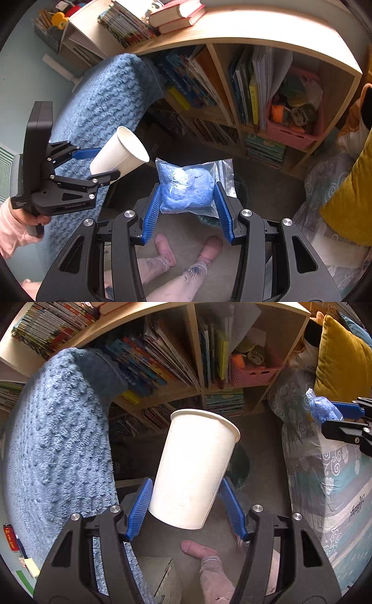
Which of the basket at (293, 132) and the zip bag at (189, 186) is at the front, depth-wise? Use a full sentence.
Looking at the basket at (293, 132) and the zip bag at (189, 186), the camera sits closer to the zip bag.

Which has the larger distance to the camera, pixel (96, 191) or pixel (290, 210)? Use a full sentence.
Seen from the camera, of pixel (96, 191) and pixel (290, 210) the further one is pixel (290, 210).

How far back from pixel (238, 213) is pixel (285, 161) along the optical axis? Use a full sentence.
The depth of pixel (285, 161) exceeds that of pixel (238, 213) by 23.1 in.

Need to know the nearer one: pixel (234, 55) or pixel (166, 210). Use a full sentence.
Weighing pixel (234, 55) against pixel (166, 210) for camera distance, the nearer is pixel (166, 210).

